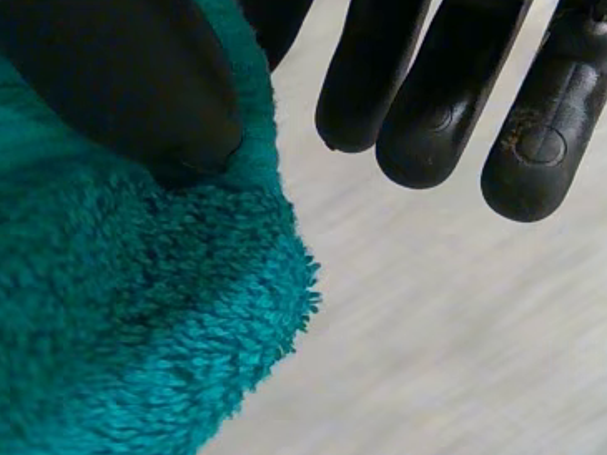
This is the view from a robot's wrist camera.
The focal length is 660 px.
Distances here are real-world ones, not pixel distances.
<question>dist point 418,322 to point 434,208?</question>
<answer>0.07 m.</answer>
<question>Point 428,318 closer than 0.7 m to the lens? (yes/no)</question>
<answer>Yes.</answer>
<question>From this vantage point, how far off is point 363,429?</question>
<answer>0.42 m.</answer>
<question>Say the depth of point 434,208.</question>
<answer>0.40 m.</answer>
<question>How far is point 363,429 to point 414,407?</question>
<answer>0.04 m.</answer>
<question>What is the distance between the camera and point 414,407?</question>
<answer>0.42 m.</answer>
<question>How far back from the lens is point 521,298?</question>
<answer>0.41 m.</answer>
<question>How far does point 418,322 lie from the point of view of this shot?</question>
<answer>0.41 m.</answer>
